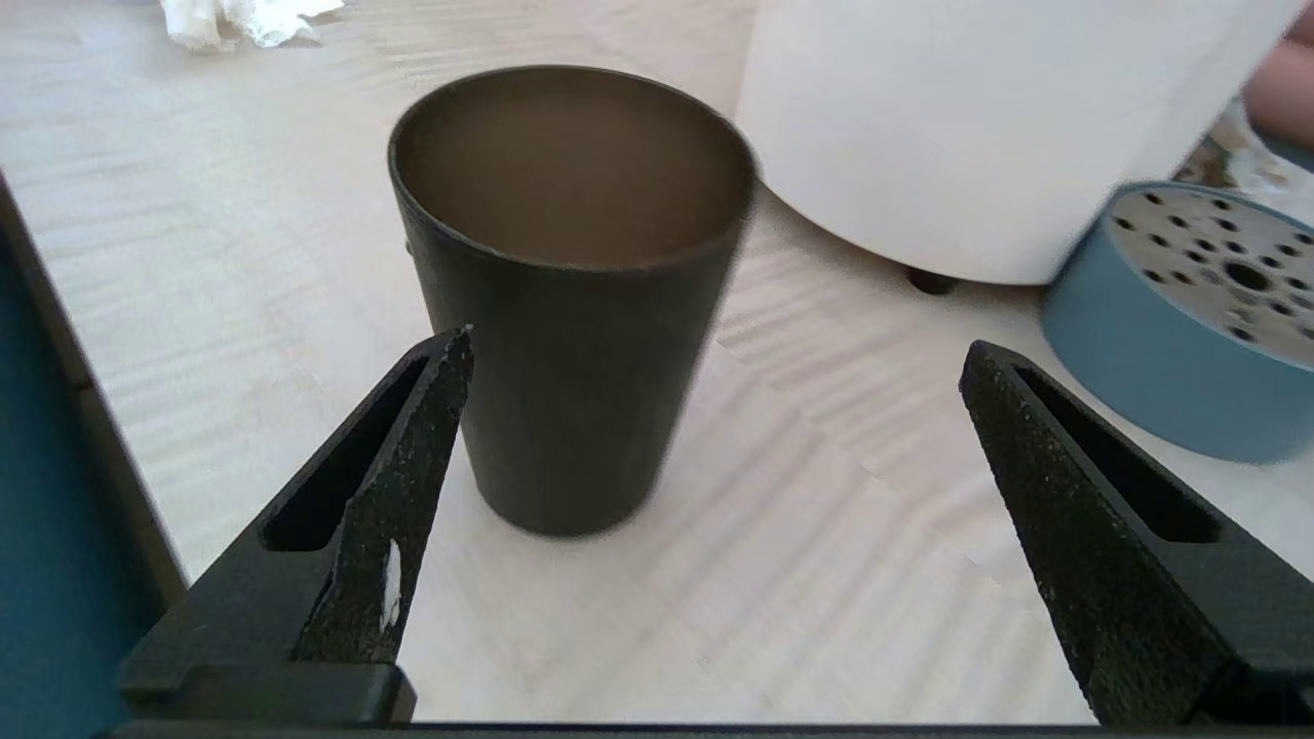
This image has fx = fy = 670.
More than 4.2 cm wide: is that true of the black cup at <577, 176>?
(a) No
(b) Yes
b
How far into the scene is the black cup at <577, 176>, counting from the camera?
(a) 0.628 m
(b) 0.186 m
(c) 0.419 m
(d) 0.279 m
b
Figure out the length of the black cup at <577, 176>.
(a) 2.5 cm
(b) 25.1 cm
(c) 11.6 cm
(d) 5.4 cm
c
